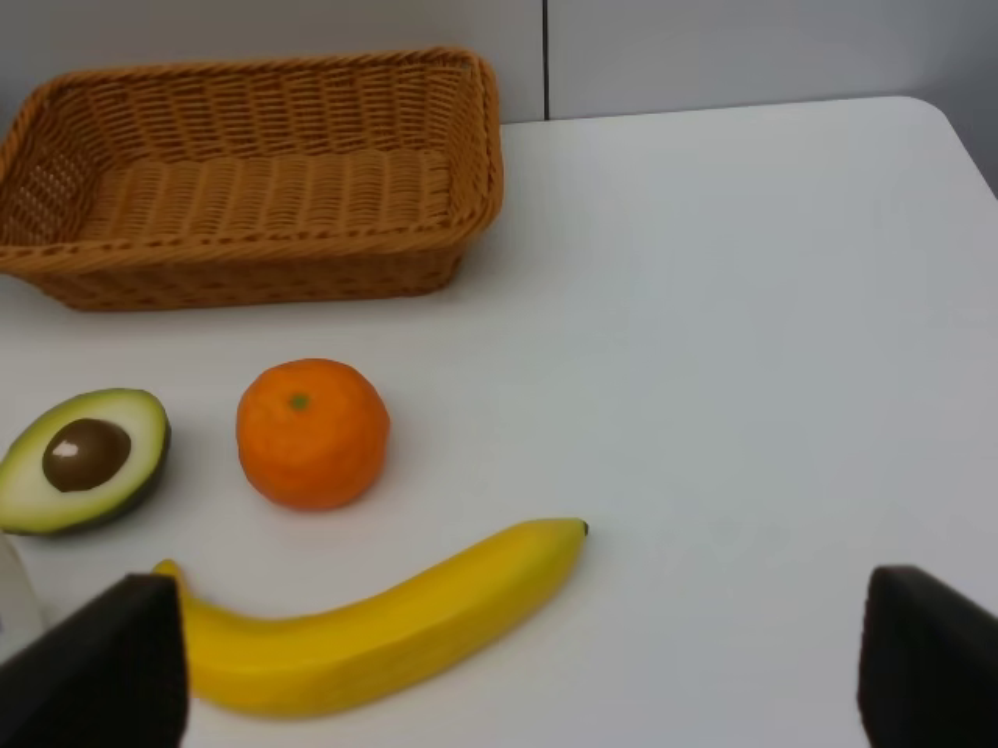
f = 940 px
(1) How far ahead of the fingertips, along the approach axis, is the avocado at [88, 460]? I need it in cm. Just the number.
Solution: 28.4
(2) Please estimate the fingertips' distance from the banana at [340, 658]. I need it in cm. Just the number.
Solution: 27.2
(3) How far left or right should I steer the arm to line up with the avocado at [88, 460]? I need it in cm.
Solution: 19.0 to the left
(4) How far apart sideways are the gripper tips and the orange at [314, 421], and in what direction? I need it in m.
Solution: 0.088 to the left
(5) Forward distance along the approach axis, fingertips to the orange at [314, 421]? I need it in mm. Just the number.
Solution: 291
